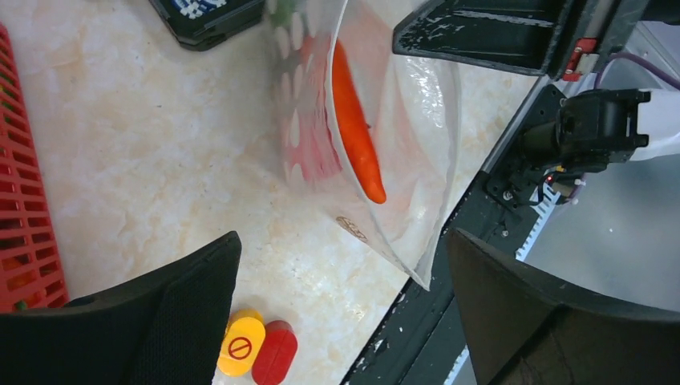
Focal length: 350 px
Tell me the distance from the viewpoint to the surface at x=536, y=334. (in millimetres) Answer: Roughly 77 mm from the viewpoint.
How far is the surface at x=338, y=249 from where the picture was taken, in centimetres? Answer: The surface at x=338, y=249 sits about 42.7 cm away.
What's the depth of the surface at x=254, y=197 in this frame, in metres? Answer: The surface at x=254, y=197 sits about 0.401 m away.
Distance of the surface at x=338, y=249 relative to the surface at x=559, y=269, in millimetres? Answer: 338 mm or so.
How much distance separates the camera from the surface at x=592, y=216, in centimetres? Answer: Depth: 53.1 cm.
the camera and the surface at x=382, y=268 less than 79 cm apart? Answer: Yes.
